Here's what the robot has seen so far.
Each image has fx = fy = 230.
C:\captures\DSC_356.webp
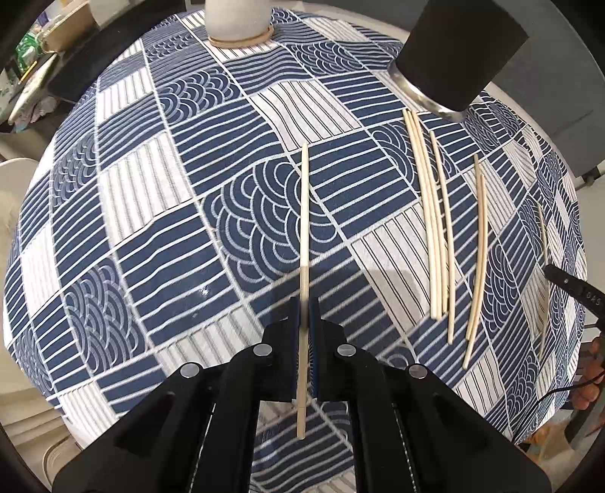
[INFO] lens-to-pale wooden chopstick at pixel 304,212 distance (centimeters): 15.6
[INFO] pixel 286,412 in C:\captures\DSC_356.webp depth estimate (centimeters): 12.5
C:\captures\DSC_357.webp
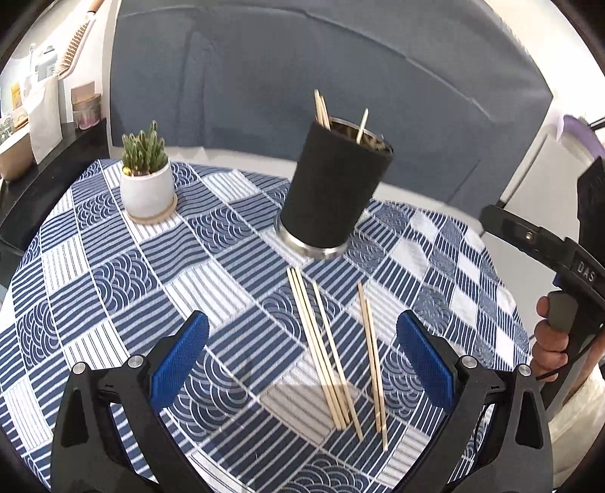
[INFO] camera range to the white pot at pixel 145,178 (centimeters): 21.6
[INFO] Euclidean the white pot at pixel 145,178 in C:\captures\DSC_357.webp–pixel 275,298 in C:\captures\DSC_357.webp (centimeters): 20.7
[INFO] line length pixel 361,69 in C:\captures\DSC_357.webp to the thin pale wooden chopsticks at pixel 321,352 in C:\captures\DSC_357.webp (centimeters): 46.1
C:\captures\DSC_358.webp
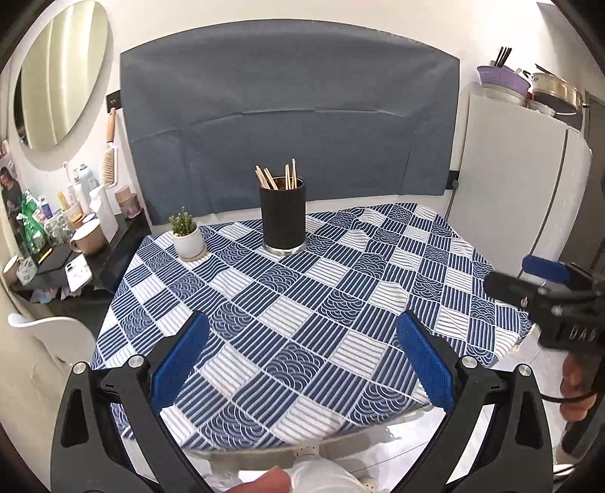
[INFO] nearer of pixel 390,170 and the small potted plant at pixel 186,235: small potted plant at pixel 186,235
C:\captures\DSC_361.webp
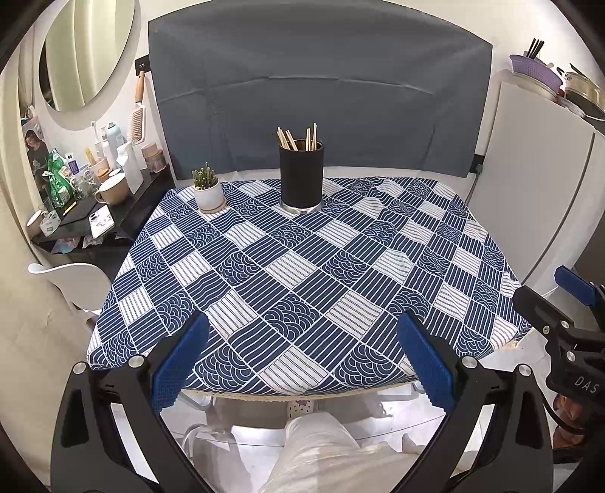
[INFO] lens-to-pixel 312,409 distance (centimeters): 79.9
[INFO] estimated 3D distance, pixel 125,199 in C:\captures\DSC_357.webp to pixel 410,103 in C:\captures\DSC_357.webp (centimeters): 53.6
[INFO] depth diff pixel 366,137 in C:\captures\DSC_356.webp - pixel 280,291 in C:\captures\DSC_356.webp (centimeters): 3.5
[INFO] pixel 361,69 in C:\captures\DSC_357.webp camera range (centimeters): 33.1
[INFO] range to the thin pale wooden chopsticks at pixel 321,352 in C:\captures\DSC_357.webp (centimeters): 22.3
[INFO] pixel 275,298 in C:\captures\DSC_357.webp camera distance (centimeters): 25.4
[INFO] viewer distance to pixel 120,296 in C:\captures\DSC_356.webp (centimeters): 12.7
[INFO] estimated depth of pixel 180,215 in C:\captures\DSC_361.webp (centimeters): 58.0
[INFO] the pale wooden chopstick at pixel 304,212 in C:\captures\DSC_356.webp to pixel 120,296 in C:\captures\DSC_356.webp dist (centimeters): 14.7
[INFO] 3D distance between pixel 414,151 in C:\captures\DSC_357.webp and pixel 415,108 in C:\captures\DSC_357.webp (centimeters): 10.8
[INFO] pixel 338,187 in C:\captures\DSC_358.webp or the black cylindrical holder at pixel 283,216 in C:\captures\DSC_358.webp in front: black cylindrical holder at pixel 283,216 in C:\captures\DSC_358.webp
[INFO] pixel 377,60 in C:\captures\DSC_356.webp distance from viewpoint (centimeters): 21.4
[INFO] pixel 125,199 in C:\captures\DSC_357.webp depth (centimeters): 22.8
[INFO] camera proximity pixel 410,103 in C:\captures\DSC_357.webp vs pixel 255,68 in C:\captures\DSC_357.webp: pixel 255,68 in C:\captures\DSC_357.webp
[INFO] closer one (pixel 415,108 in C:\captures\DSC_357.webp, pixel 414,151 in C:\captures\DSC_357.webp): pixel 415,108 in C:\captures\DSC_357.webp
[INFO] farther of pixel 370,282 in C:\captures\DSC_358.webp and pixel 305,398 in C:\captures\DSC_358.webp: pixel 370,282 in C:\captures\DSC_358.webp
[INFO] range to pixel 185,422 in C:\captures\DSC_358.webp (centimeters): 23.3
